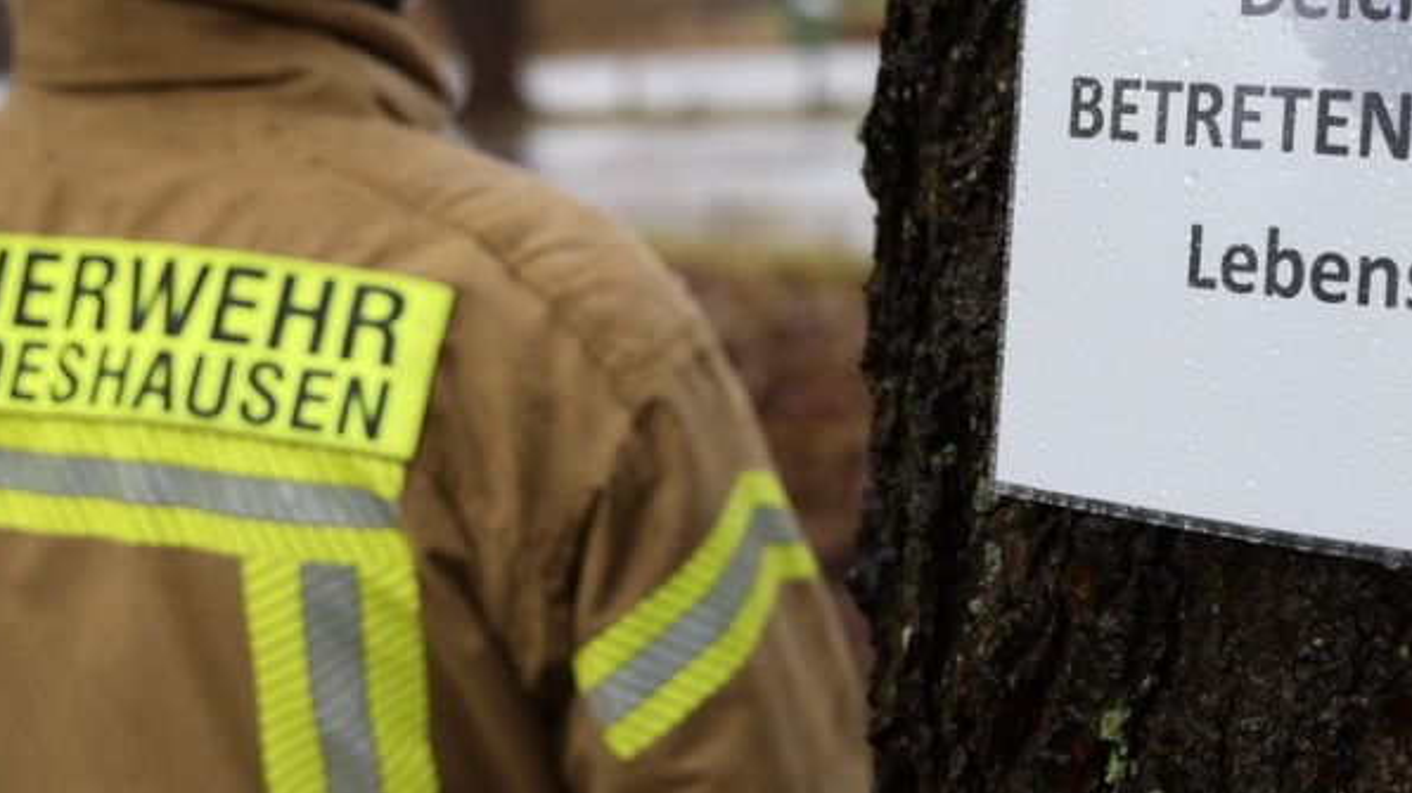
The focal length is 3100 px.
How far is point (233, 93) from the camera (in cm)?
140.9
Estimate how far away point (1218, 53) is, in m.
0.971
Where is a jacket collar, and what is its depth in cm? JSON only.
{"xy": [212, 34], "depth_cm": 141.2}
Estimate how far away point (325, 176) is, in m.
1.376
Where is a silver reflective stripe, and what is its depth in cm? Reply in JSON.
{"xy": [65, 476], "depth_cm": 133.8}
